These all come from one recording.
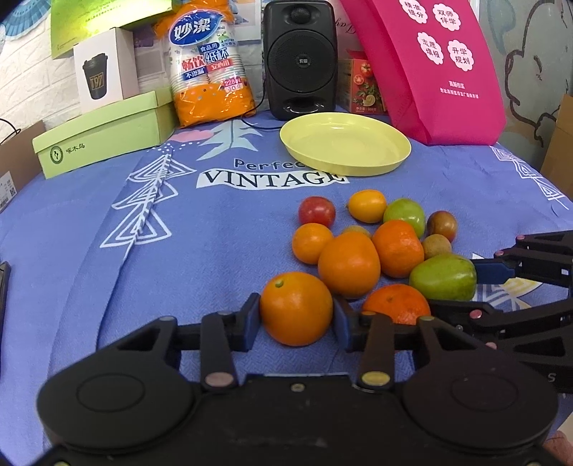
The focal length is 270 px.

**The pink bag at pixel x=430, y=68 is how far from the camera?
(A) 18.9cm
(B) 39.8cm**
B

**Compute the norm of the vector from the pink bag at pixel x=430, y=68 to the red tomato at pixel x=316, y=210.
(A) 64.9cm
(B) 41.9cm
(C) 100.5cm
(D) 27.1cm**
B

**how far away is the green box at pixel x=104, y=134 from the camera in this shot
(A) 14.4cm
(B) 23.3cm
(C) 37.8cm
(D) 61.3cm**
C

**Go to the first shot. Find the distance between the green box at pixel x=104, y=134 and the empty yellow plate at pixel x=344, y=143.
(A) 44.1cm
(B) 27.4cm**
A

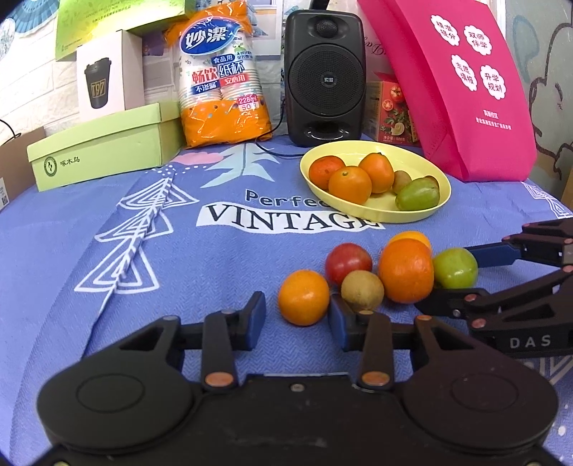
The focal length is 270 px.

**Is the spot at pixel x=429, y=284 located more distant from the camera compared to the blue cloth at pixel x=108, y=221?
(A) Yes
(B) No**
B

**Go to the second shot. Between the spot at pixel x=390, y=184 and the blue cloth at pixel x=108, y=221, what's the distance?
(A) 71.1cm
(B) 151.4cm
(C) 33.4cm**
C

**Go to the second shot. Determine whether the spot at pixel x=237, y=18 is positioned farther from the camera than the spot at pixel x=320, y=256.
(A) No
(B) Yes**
B

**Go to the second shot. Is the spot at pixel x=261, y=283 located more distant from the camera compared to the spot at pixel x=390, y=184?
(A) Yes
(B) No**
B

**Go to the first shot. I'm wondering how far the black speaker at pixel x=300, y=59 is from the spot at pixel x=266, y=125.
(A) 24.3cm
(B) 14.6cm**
B

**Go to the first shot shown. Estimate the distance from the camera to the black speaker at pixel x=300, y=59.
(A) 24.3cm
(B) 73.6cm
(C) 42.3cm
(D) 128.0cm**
C

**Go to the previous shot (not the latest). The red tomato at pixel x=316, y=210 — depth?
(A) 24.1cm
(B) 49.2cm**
A

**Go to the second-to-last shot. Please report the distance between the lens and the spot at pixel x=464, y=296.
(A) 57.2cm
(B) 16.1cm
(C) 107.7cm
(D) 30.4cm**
B

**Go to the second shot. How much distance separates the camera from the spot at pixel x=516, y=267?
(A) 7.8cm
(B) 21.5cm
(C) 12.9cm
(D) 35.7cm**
B

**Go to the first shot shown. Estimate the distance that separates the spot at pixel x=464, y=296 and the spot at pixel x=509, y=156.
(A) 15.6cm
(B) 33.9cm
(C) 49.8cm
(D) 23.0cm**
C

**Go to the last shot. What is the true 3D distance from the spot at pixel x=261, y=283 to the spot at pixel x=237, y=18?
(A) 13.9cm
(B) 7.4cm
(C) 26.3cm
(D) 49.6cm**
D

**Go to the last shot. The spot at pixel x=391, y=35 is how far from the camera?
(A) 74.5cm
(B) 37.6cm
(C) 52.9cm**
B

